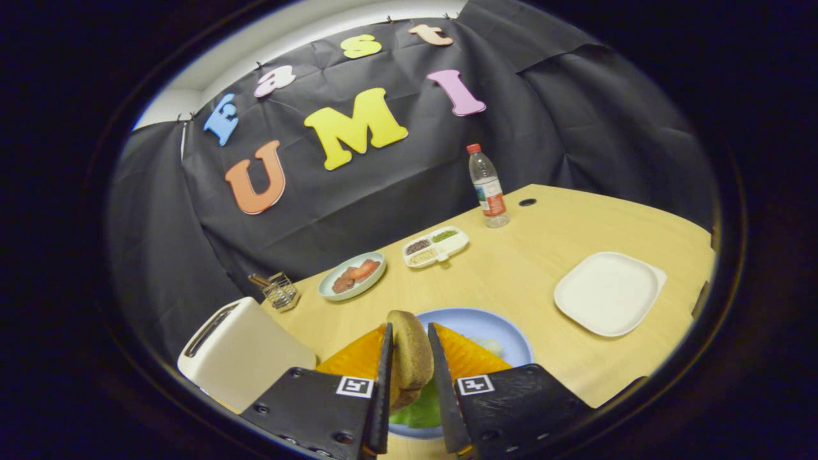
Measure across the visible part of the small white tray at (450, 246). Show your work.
Physical span ≈ 17.2 cm
Opposite edges: (404, 261), (465, 233)
Apparent span = √((465 - 404)² + (261 - 233)²) = 67 px
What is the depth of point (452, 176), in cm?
78.5
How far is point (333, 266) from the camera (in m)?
0.791
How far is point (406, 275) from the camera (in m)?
0.446
